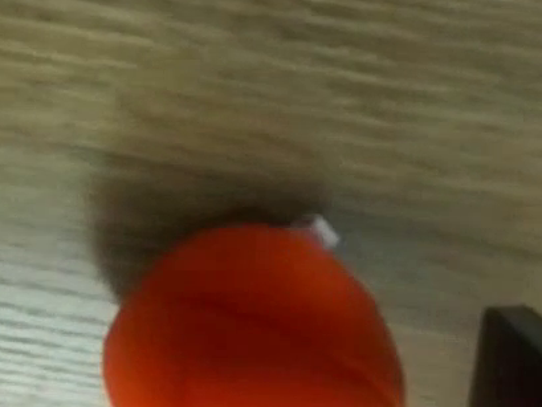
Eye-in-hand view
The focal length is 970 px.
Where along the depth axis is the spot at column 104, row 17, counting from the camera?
15 centimetres.
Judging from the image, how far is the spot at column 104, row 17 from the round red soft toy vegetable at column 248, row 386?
6 centimetres.
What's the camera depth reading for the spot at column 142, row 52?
16 centimetres.
